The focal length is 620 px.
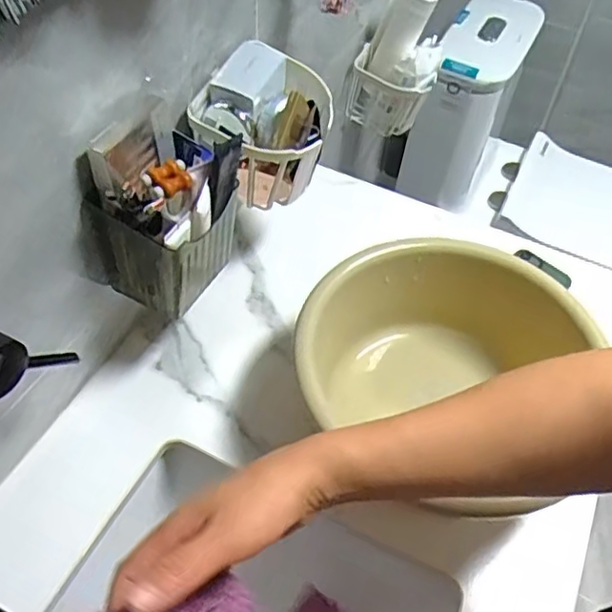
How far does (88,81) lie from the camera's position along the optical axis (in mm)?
465

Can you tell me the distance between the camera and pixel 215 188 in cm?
52.7

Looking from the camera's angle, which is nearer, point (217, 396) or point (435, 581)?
point (435, 581)

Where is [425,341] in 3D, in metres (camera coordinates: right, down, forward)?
(0.125, 0.037, 0.646)

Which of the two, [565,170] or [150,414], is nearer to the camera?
[150,414]

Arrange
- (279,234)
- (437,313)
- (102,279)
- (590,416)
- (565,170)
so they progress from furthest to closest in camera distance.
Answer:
(565,170) → (279,234) → (437,313) → (102,279) → (590,416)

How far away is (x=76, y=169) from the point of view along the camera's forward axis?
496mm

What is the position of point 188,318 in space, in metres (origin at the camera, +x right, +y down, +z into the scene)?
(-0.130, 0.014, 0.680)

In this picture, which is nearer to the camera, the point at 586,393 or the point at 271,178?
the point at 586,393

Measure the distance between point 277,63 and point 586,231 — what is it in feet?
3.43

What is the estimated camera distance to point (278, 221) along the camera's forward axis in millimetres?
913

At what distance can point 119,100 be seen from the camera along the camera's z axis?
0.50 m

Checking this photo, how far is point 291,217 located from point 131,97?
422 millimetres

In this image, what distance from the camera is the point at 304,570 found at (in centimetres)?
61.6

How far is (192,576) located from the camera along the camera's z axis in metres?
0.30

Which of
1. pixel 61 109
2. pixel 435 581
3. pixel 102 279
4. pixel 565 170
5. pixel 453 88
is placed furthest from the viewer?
pixel 565 170

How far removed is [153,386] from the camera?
62.9 centimetres

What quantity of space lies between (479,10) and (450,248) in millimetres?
863

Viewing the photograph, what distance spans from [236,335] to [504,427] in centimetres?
38.5

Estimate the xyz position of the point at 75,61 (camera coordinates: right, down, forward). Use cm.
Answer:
(-16.3, -17.4, 43.9)

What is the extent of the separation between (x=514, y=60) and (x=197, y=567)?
4.087ft

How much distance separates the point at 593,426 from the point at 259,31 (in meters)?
0.53

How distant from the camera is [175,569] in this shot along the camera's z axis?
0.30 m
